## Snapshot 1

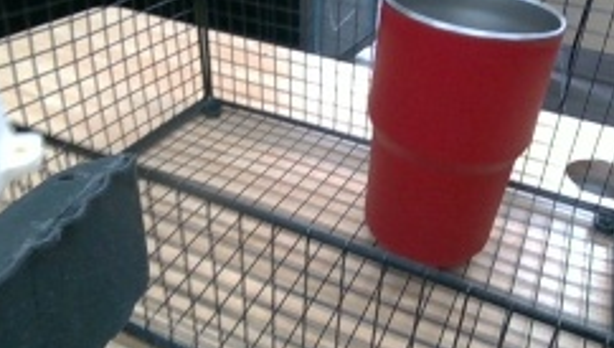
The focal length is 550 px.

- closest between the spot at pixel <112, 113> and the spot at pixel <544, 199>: the spot at pixel <544, 199>
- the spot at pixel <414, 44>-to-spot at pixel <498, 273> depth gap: 73 mm
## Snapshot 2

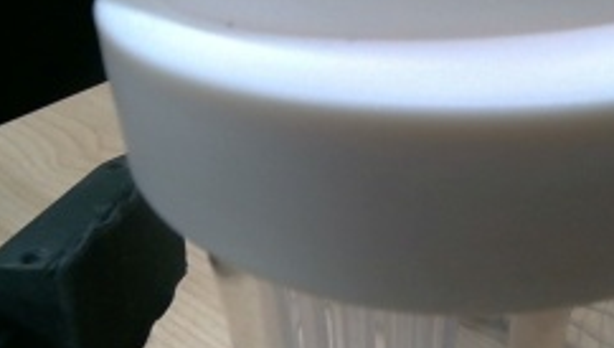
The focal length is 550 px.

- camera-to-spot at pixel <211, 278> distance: 261 mm
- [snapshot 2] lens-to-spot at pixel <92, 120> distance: 397 mm
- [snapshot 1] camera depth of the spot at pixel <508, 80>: 221 mm
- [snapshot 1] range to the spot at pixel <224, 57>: 545 mm
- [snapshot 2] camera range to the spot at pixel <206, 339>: 232 mm
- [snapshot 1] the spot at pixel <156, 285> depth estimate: 296 mm
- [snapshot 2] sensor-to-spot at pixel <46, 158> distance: 361 mm
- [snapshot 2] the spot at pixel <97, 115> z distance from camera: 401 mm
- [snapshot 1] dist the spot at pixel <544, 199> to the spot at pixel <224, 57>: 332 mm
